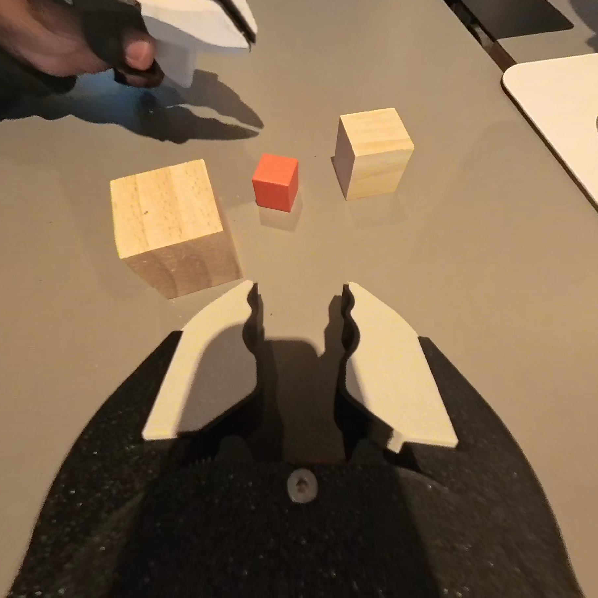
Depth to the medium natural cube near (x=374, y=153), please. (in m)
Somewhere near 0.16 meters.
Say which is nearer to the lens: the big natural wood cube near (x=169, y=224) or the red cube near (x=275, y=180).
It looks like the big natural wood cube is nearer.
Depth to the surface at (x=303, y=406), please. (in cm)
Roughly 15 centimeters from the viewpoint.
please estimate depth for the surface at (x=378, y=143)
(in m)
Close to 0.17 meters.
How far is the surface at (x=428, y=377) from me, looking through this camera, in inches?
3 inches from the camera.
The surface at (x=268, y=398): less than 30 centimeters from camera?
yes
